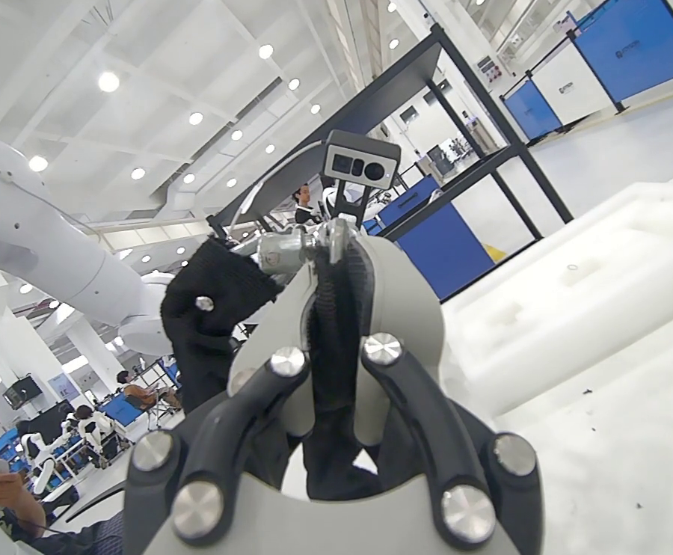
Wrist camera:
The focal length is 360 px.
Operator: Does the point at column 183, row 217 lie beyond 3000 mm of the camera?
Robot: Yes.
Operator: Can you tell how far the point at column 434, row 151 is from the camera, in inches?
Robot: Approximately 186.1 in.
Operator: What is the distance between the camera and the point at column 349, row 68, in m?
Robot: Approximately 6.163 m.
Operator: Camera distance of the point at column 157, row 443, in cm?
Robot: Approximately 7.3 cm.
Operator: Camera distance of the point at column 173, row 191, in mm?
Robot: Approximately 6341 mm.
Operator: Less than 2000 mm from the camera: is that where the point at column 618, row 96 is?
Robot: No.
